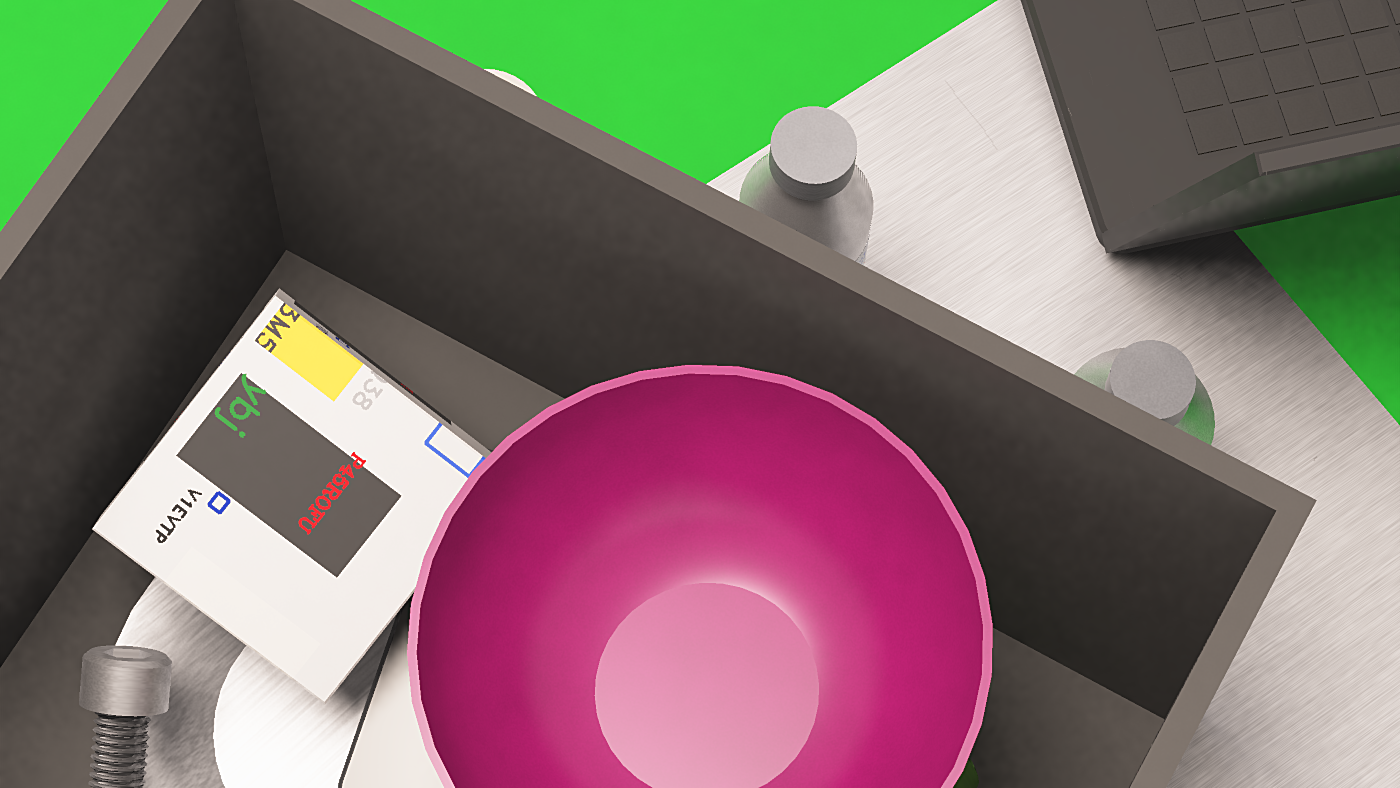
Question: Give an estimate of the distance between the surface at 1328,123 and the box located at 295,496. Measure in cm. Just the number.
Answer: 44.4

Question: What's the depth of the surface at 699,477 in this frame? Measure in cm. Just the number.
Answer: 108.1

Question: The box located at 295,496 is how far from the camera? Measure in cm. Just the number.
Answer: 112.9

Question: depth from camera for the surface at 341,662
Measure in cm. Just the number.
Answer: 113.7

